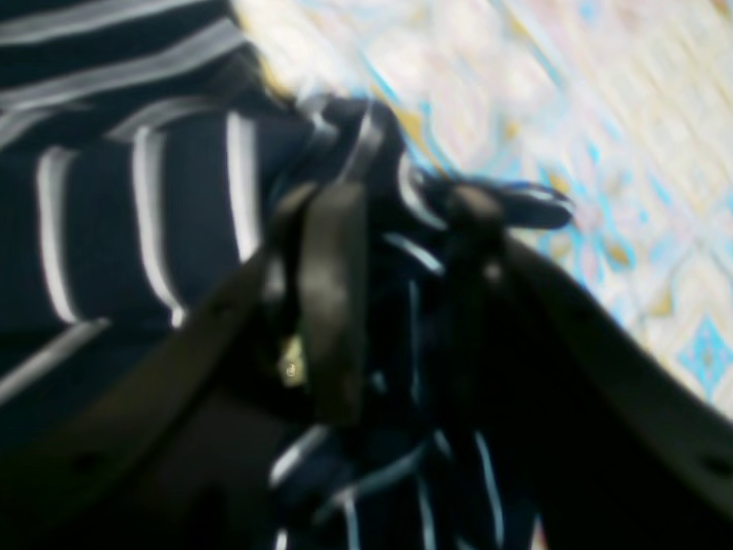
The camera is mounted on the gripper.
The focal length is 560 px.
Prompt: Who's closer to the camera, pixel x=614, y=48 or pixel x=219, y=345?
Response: Pixel x=219, y=345

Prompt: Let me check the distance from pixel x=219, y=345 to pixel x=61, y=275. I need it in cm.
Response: Approximately 15.0 cm

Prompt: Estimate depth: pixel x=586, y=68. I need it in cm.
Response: Approximately 25.5 cm

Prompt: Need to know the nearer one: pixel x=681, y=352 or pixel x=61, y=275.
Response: Pixel x=61, y=275

